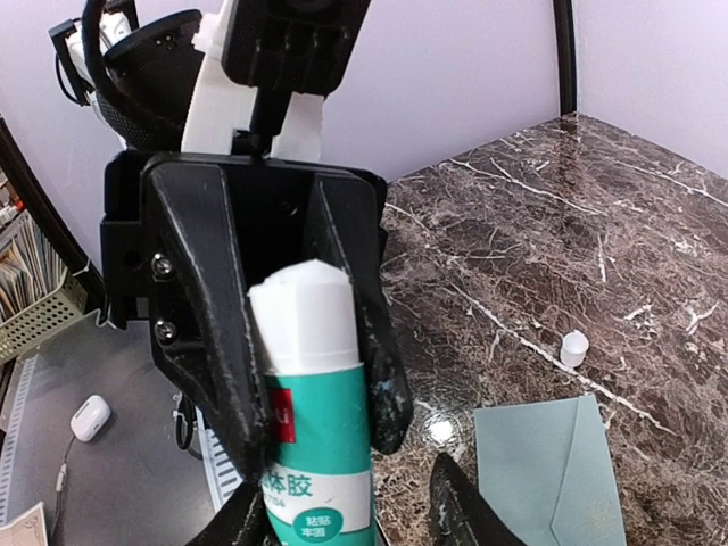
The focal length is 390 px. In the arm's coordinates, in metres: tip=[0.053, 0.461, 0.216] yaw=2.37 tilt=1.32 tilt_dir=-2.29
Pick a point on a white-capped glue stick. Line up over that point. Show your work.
White-capped glue stick: pixel (316, 484)
Where the gripper would land: (355, 472)
Gap right in the picture ≈ 0.000 m
Gap up in the picture ≈ -0.014 m
Picture right, in the arm's axes = (cos(yaw), sin(yaw)) = (cos(2.37), sin(2.37)) = (-0.717, 0.697)
Picture up, in the arm's axes = (-sin(yaw), cos(yaw)) = (-0.697, -0.717)
Move = gap right × picture right + gap up × picture up = 0.000 × (-0.717, 0.697) + (-0.014) × (-0.697, -0.717) = (0.010, 0.010) m
New position = tip + move = (0.053, 0.461) + (0.010, 0.010) = (0.063, 0.471) m
Length of the move = √(0.010² + 0.010²) = 0.014 m
Lined up before the move (within 0.02 m)? 0.014 < 0.02, so yes
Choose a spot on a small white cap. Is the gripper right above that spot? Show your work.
Small white cap: pixel (575, 346)
Where the gripper would land: (355, 472)
Gap right in the picture ≈ 0.156 m
Gap up in the picture ≈ 0.151 m
Picture right, in the arm's axes = (cos(yaw), sin(yaw)) = (cos(2.37), sin(2.37)) = (-0.717, 0.697)
Picture up, in the arm's axes = (-sin(yaw), cos(yaw)) = (-0.697, -0.717)
Move = gap right × picture right + gap up × picture up = 0.156 × (-0.717, 0.697) + 0.151 × (-0.697, -0.717) = (-0.217, 0.000) m
New position = tip + move = (0.053, 0.461) + (-0.217, 0.000) = (-0.164, 0.461) m
Length of the move = √((-0.217)² + 0.000²) = 0.217 m
Lined up (within 0.02 m)? 0.217 ≥ 0.02, so no
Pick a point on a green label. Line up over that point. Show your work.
Green label: pixel (316, 526)
Where the gripper would land: (355, 472)
Gap right in the picture ≈ -0.002 m
Gap up in the picture ≈ -0.020 m
Picture right, in the arm's axes = (cos(yaw), sin(yaw)) = (cos(2.37), sin(2.37)) = (-0.717, 0.697)
Picture up, in the arm's axes = (-sin(yaw), cos(yaw)) = (-0.697, -0.717)
Move = gap right × picture right + gap up × picture up = -0.002 × (-0.717, 0.697) + (-0.020) × (-0.697, -0.717) = (0.015, 0.013) m
New position = tip + move = (0.053, 0.461) + (0.015, 0.013) = (0.068, 0.474) m
Length of the move = √(0.015² + 0.013²) = 0.01985 m
Lined up before the move (within 0.02 m)? 0.01985 < 0.02, so yes
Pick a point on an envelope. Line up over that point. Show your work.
Envelope: pixel (547, 482)
Where the gripper would land: (355, 472)
Gap right in the picture ≈ 0.102 m
Gap up in the picture ≈ 0.044 m, after correcting for the viewing angle (in raw pixels, the point is below the landing spot)
Picture right, in the arm's axes = (cos(yaw), sin(yaw)) = (cos(2.37), sin(2.37)) = (-0.717, 0.697)
Picture up, in the arm's axes = (-sin(yaw), cos(yaw)) = (-0.697, -0.717)
Move = gap right × picture right + gap up × picture up = 0.102 × (-0.717, 0.697) + 0.044 × (-0.697, -0.717) = (-0.104, 0.040) m
New position = tip + move = (0.053, 0.461) + (-0.104, 0.040) = (-0.051, 0.501) m
Length of the move = √((-0.104)² + 0.040²) = 0.111 m
Lined up before the move (within 0.02 m)? 0.111 ≥ 0.02, so no
